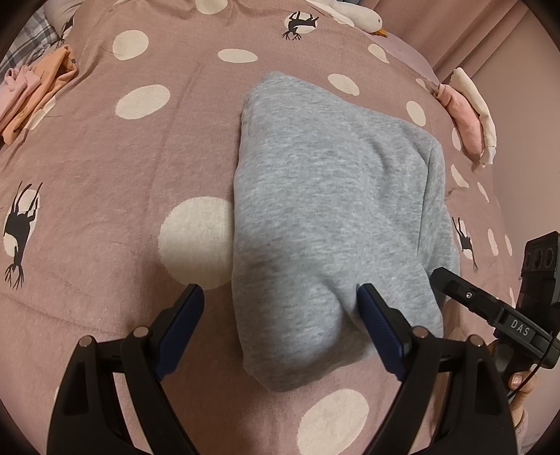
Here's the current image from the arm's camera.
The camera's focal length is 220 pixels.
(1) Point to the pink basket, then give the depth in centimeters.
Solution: I can't spot any pink basket.
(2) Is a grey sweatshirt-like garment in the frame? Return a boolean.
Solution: True
